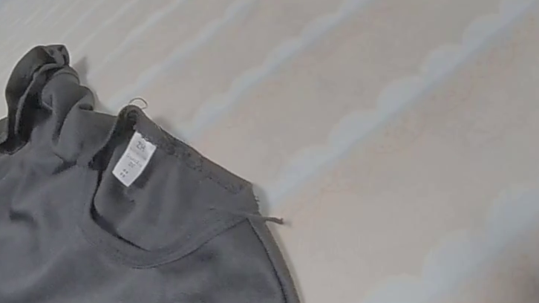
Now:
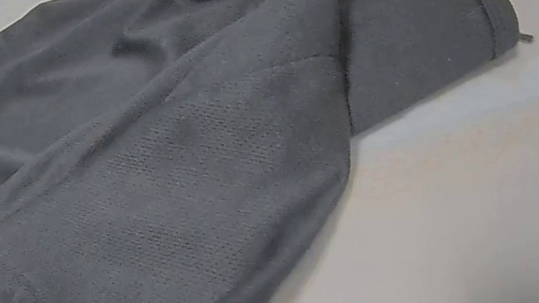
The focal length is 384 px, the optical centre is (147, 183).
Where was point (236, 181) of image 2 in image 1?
out of view
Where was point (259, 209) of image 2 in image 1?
out of view
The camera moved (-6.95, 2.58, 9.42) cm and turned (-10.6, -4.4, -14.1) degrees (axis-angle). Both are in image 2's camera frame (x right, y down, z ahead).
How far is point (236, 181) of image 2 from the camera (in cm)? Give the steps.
Match in image 1: out of view, so can't triangulate
Estimated depth ≈ 13.7 cm
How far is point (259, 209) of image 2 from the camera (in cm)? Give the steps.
Match in image 1: out of view, so can't triangulate
Estimated depth ≈ 13.0 cm
